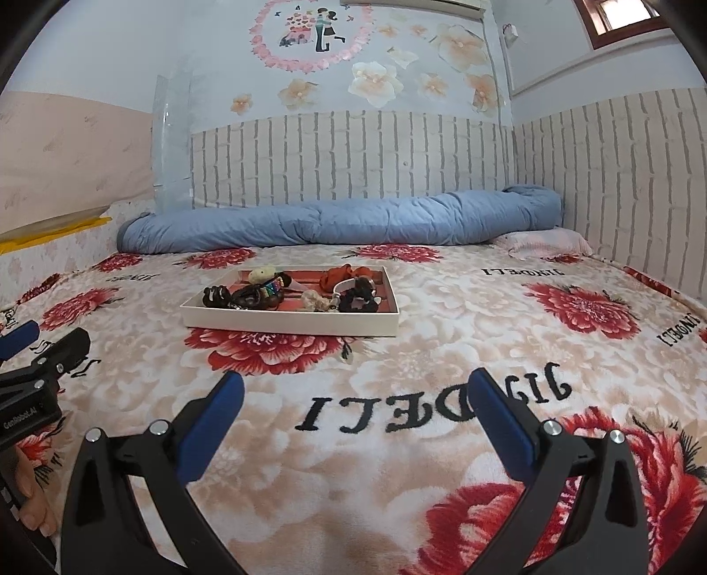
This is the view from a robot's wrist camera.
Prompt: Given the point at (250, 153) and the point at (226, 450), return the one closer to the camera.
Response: the point at (226, 450)

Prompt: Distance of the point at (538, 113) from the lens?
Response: 89.9cm

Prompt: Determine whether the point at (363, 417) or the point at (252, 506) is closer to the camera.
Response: the point at (252, 506)

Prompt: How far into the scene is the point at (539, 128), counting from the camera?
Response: 92.9cm

